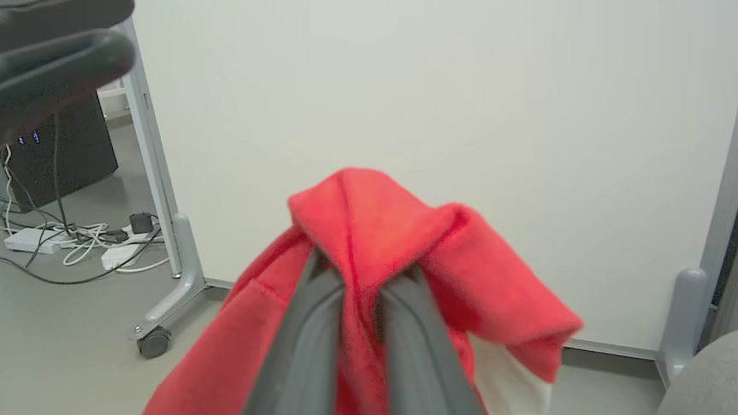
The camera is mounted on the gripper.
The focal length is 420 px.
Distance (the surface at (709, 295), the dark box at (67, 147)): 89.0 inches
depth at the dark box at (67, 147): 72.0 inches
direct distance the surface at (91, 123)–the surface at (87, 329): 54.7 inches
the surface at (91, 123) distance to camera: 77.0 inches
